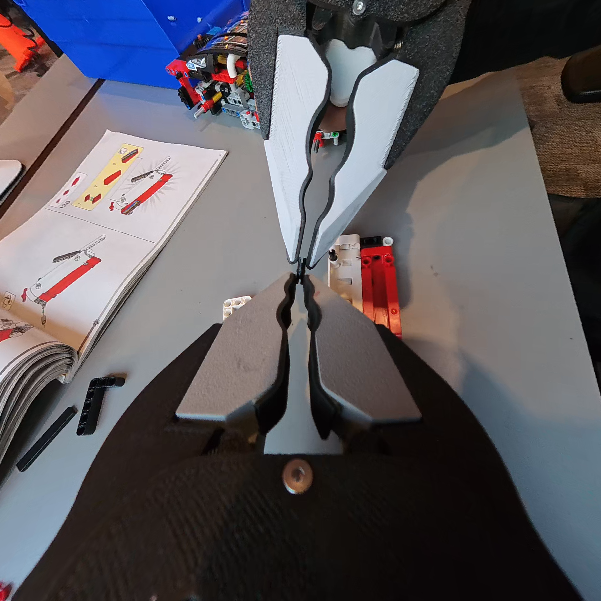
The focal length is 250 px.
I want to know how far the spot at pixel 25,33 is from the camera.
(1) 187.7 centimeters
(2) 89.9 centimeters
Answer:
1
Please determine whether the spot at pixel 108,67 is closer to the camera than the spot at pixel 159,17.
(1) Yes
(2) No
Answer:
1
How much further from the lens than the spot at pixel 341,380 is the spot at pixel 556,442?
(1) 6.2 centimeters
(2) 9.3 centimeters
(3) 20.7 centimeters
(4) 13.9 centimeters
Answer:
1
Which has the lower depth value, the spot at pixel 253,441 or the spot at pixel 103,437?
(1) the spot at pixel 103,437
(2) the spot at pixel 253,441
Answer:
2
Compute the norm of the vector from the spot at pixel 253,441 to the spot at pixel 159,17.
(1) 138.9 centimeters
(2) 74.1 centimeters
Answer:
2
